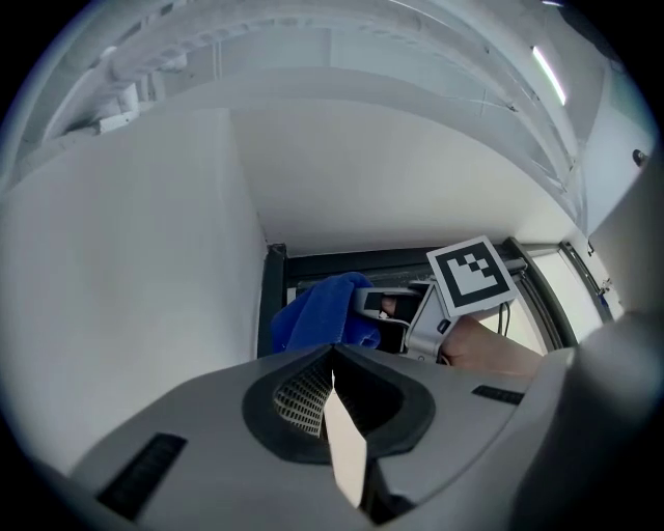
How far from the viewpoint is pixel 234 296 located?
0.16 m

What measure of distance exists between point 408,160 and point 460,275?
0.20 m

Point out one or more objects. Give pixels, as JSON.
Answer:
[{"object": "cloth", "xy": [322, 310]}]

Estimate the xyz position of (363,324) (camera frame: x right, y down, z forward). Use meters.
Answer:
(0.034, 0.064, 0.166)

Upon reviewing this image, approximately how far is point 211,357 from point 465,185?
1.526 ft

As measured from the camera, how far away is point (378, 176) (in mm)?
228

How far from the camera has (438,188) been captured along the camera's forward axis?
249 millimetres

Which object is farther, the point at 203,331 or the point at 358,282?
the point at 358,282

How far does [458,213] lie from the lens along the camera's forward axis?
301 mm

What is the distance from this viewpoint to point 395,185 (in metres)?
0.24

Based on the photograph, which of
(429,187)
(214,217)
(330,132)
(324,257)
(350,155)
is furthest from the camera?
(324,257)

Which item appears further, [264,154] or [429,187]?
[429,187]

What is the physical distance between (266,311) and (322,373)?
0.17 m

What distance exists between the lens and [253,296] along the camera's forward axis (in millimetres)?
218

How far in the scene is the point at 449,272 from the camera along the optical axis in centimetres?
11.8

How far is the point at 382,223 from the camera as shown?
0.31 m

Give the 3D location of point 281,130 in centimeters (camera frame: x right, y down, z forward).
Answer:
(-6.5, -17.5, 15.7)

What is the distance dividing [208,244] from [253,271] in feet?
0.39
